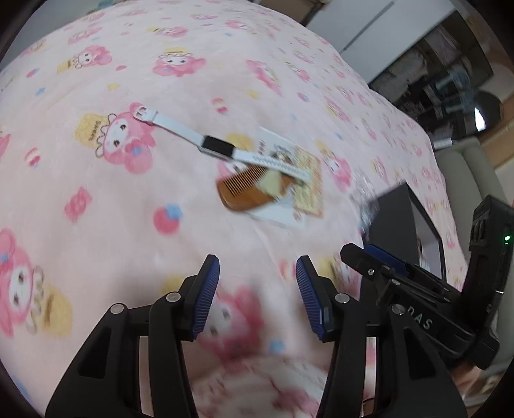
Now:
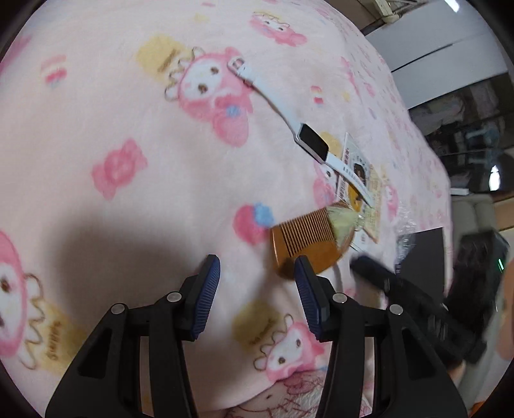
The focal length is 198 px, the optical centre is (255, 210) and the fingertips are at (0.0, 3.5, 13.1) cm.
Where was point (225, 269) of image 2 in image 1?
[153, 255]
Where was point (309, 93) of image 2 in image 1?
[209, 108]
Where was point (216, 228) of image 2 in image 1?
[140, 228]
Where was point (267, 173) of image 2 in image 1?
[172, 182]
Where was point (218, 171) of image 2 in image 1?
[134, 192]
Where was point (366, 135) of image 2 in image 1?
[286, 121]
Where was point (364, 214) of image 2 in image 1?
[293, 196]
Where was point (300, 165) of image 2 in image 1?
[204, 168]
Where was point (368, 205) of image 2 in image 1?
[301, 184]
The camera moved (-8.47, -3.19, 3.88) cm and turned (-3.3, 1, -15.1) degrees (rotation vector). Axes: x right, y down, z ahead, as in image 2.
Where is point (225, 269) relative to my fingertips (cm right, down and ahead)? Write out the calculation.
In image 1: (153, 255)
Lens distortion: too large to triangulate
Estimated depth ≈ 11.2 cm
Right of the camera ≈ -1.8 cm
Down from the camera ≈ 3.5 cm
Offset = (right, down, depth) - fingertips = (-1.8, 3.5, 11.2) - (0.0, 3.5, 13.1) = (-1.8, 0.0, -1.9) cm
Would closing now pinch that exact spot? yes
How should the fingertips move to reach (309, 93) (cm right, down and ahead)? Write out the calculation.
In image 1: (209, 108)
Lens distortion: too large to triangulate
Estimated depth ≈ 18.7 cm
Right of the camera ≈ 5.9 cm
Down from the camera ≈ -12.9 cm
Offset = (right, down, depth) - fingertips = (5.9, -12.9, 18.7) - (0.0, 3.5, 13.1) = (5.9, -16.4, 5.6) cm
Would closing now pinch that exact spot? no
